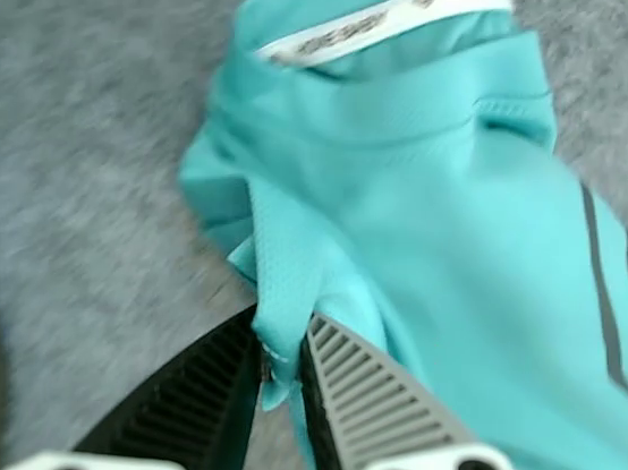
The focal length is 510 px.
Operator: Which one's further back, the surface at 94,332 or the surface at 418,401?
Robot: The surface at 94,332.
Operator: Is the surface at 189,463 more in the foreground than the surface at 147,78? Reply YES or NO.
Robot: YES.
Operator: Check: the surface at 104,242 nearer than 200 millimetres to camera? Reply YES or NO.
Robot: YES.
Operator: Estimate how far the surface at 189,463 lies from the surface at 147,78 in the physical scene.
Robot: 117 millimetres.
Operator: Estimate the distance that separates the surface at 94,332 and the surface at 15,189.
Robot: 52 millimetres.
